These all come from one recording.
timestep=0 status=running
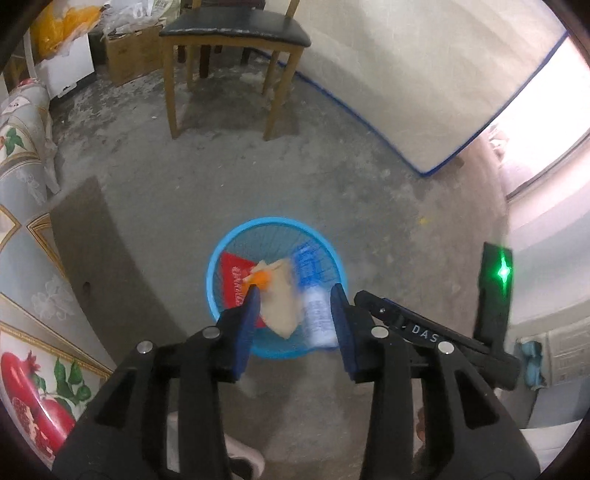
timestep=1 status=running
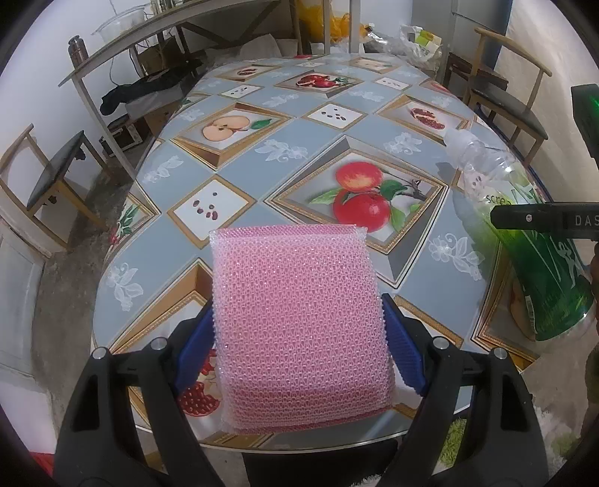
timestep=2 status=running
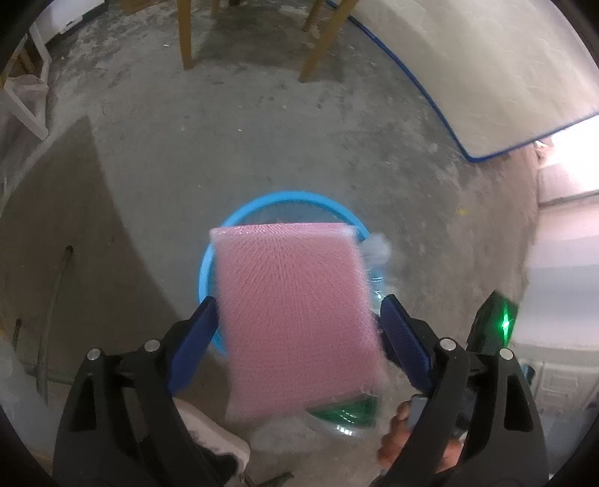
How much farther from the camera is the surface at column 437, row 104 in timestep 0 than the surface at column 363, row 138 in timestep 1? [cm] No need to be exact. 48 cm
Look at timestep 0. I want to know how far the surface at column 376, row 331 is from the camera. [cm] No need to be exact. 8 cm
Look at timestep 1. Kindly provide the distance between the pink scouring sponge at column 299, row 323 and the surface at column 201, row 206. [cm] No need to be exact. 16 cm
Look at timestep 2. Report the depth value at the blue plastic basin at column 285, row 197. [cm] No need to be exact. 29 cm
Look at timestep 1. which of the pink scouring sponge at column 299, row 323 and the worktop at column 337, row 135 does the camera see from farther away The worktop
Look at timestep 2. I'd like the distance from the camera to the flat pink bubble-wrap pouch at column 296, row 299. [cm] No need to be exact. 11 cm
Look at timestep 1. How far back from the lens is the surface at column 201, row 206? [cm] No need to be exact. 21 cm
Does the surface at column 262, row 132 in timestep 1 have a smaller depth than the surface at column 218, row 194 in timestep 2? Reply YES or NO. YES
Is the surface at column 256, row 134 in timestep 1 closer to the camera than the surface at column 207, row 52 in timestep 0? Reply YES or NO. YES
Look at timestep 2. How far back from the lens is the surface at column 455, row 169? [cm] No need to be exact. 74 cm
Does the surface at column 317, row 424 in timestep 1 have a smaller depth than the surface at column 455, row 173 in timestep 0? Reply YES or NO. YES
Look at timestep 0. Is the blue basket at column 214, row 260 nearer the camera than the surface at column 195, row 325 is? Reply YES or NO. YES
